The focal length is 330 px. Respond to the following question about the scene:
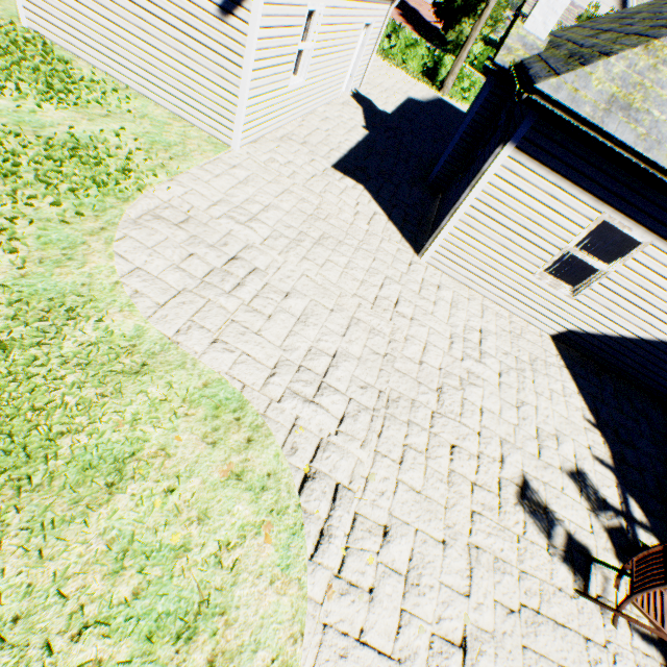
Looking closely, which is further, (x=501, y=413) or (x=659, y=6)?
(x=659, y=6)

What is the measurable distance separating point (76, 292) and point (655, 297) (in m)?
9.68

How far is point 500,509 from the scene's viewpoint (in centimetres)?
454

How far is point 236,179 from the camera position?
22.2 feet

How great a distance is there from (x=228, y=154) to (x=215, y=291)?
4.02 metres

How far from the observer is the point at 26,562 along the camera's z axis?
2.64 metres

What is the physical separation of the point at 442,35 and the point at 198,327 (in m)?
46.1

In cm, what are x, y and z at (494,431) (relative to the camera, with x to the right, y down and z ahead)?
(258, 158, 534)

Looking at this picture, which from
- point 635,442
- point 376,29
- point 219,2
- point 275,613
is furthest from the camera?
point 376,29

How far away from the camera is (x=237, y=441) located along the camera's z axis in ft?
12.4

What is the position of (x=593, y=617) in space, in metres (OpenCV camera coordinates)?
(3.22, 3.51, 4.12)

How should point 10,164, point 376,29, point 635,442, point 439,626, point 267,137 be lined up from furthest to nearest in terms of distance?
point 376,29, point 267,137, point 635,442, point 10,164, point 439,626

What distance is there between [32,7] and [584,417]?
546 inches

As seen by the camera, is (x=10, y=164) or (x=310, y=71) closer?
(x=10, y=164)

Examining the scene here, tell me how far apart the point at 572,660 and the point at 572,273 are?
20.9 ft

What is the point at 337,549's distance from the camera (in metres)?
3.50

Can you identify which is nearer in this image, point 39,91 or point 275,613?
point 275,613

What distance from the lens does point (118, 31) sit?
6.63m

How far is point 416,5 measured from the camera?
38.9 m

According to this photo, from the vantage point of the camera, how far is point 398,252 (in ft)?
24.4

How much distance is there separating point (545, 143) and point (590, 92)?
0.78 m

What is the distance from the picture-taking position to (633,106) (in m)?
5.02

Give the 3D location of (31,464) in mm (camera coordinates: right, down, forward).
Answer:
(-2665, 1155, 2945)
